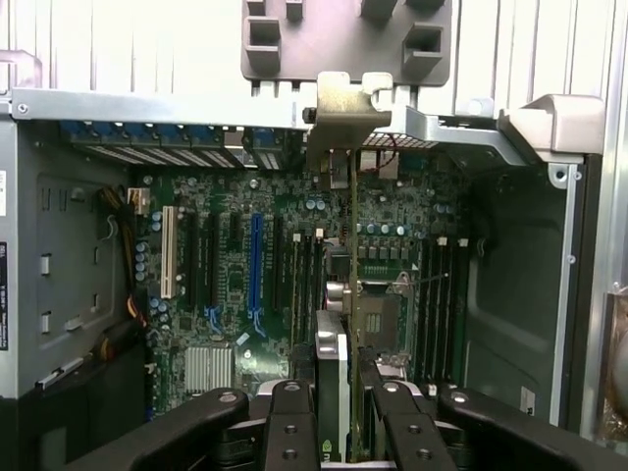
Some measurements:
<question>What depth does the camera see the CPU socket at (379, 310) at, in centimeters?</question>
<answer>37.6 centimeters.</answer>
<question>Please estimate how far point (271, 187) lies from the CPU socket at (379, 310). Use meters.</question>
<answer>0.158 meters.</answer>
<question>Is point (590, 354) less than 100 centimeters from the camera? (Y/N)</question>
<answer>Y.</answer>
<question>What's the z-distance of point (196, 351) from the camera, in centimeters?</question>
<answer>36.9 centimeters.</answer>
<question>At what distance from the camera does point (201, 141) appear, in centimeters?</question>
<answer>25.9 centimeters.</answer>
